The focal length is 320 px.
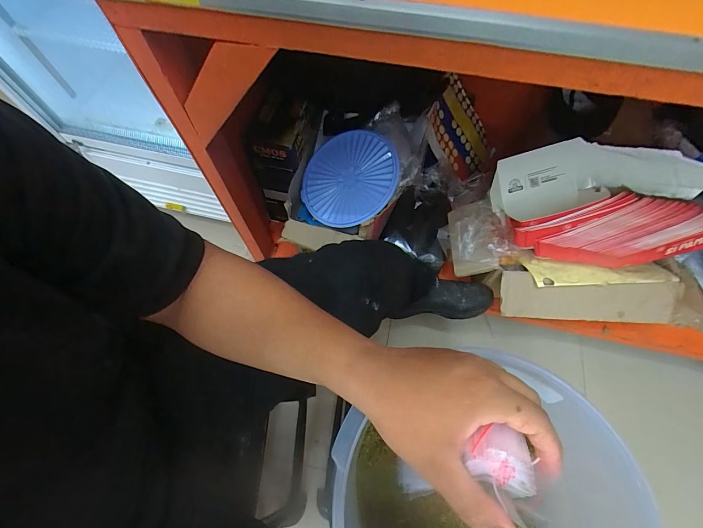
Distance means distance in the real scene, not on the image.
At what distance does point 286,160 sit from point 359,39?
1.483 feet

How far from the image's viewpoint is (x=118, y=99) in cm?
95.0

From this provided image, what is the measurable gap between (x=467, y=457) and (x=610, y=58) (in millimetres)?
357

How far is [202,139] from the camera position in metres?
0.53

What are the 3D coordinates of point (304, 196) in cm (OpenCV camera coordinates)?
(-12.3, -17.4, 82.6)

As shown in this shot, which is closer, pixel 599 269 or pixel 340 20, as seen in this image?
pixel 340 20

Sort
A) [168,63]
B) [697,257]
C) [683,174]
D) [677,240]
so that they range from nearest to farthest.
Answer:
[168,63]
[677,240]
[683,174]
[697,257]

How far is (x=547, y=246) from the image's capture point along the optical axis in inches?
27.86

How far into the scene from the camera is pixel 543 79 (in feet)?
1.01

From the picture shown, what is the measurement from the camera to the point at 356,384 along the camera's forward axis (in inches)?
9.21

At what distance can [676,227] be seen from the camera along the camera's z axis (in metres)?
0.66

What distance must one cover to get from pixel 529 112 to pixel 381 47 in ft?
3.48

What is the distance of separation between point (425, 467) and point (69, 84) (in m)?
1.29

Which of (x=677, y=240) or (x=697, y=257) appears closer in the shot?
(x=677, y=240)

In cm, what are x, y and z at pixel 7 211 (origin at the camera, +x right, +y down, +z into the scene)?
(-21.7, -3.3, 20.2)

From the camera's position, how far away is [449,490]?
0.21 m

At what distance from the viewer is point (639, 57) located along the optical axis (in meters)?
0.29

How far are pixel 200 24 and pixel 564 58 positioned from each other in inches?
14.51

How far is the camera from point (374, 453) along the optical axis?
0.39 metres

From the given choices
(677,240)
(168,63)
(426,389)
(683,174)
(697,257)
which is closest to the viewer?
(426,389)

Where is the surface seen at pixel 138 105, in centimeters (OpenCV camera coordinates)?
(-63.7, -47.2, 95.4)

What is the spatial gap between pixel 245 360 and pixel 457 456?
201 millimetres

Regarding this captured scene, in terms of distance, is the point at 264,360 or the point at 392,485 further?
the point at 392,485
